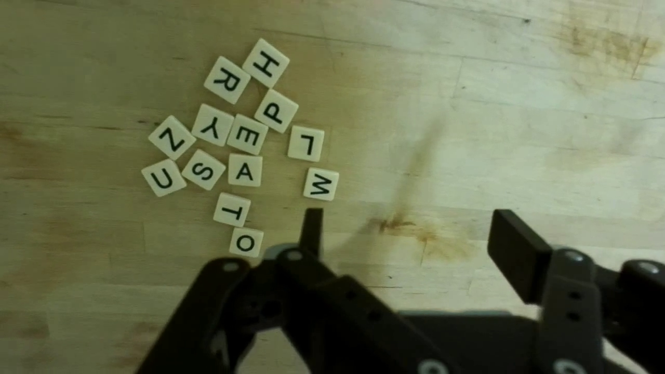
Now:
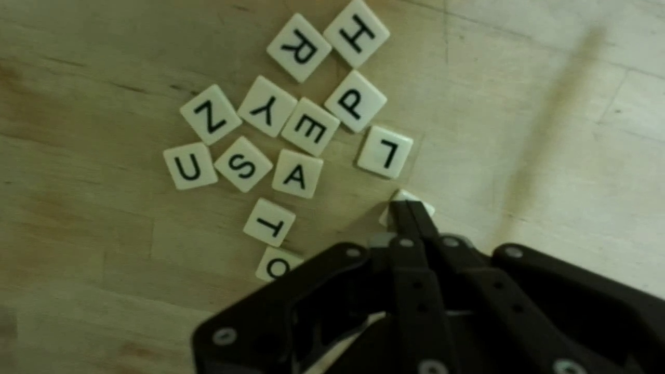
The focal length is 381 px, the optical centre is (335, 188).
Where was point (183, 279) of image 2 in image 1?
[174, 265]
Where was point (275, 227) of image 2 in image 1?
[237, 212]
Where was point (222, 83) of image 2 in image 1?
[176, 113]
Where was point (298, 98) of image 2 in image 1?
[234, 115]
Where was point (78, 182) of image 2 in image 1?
[79, 204]
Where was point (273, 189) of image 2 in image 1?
[229, 184]
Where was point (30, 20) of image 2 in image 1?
[23, 90]
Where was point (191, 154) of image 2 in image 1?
[162, 168]
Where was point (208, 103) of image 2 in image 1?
[168, 129]
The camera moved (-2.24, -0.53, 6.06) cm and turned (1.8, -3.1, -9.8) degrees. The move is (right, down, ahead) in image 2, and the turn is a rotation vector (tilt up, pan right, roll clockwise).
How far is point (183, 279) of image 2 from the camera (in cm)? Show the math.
Same point in image 1: (174, 265)
Lens distortion: small
Corrected for the turn = (174, 265) rotated by (-1.8, 3.1, 9.8) degrees = (185, 249)
Shift in y = 249 - 279 = -30 px
Pixels from centre = 249 - 188 = 61 px
Depth = (focal length · move down - pixels from centre · move ahead) / shift = (381 · (-0.53) - 61 · 6.06) / (-30) = (-201.93 - 369.66) / (-30) = -571.59 / (-30) = 19.1 cm
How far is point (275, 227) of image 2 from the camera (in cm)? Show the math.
Same point in image 1: (237, 212)
Lens distortion: small
Corrected for the turn = (237, 212) rotated by (-1.8, 3.1, 9.8) degrees = (255, 208)
Shift in x = 255 - 275 = -20 px
Pixels from centre = 255 - 335 = -80 px
Depth = (focal length · move right - pixels from centre · move ahead) / shift = (381 · (-2.24) - (-80) · 6.06) / (-20) = (-853.44 - (-484.8)) / (-20) = -368.64 / (-20) = 18.4 cm
